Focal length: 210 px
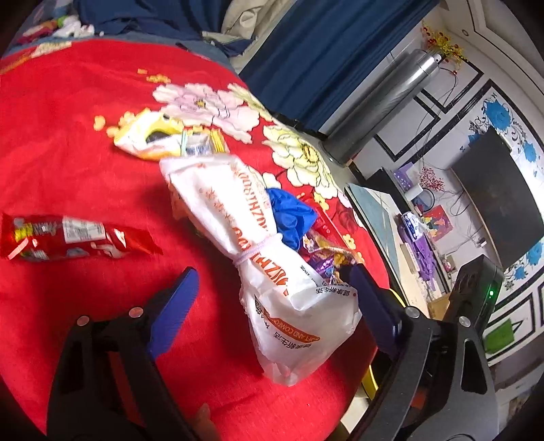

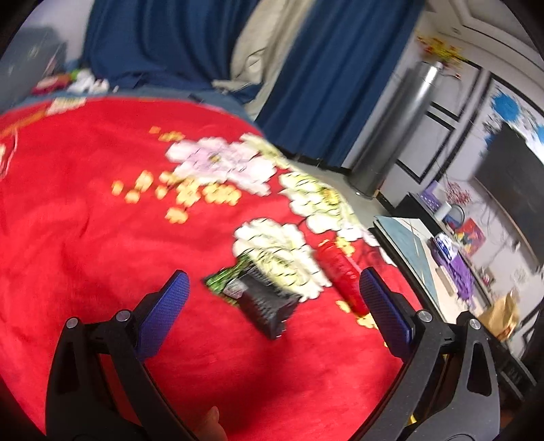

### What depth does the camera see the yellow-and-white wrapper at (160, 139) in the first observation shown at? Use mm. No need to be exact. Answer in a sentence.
The distance from the camera to the yellow-and-white wrapper at (160, 139) in the first observation shown is 167 mm.

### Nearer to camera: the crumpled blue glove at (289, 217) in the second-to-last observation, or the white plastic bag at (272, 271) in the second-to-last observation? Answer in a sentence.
For the crumpled blue glove at (289, 217) in the second-to-last observation versus the white plastic bag at (272, 271) in the second-to-last observation, closer to the camera is the white plastic bag.

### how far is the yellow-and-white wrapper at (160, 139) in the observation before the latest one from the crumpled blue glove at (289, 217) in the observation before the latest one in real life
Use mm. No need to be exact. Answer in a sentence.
A straight line from the crumpled blue glove at (289, 217) in the observation before the latest one to the yellow-and-white wrapper at (160, 139) in the observation before the latest one would be 139 mm long.

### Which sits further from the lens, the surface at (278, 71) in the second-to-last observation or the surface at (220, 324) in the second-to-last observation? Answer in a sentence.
As for the surface at (220, 324) in the second-to-last observation and the surface at (278, 71) in the second-to-last observation, the farther away is the surface at (278, 71) in the second-to-last observation.

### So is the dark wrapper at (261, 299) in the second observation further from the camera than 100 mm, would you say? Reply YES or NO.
YES.

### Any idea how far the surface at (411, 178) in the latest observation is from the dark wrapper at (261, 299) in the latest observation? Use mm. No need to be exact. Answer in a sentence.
In the real scene, the surface at (411, 178) in the latest observation and the dark wrapper at (261, 299) in the latest observation are separated by 2493 mm, point to point.

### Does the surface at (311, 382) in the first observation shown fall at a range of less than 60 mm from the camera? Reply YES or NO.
NO.

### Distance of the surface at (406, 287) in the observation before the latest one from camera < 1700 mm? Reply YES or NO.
YES.

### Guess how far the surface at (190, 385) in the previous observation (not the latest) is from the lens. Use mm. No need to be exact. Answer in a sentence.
Seen from the camera, the surface at (190, 385) in the previous observation (not the latest) lies at a depth of 86 mm.

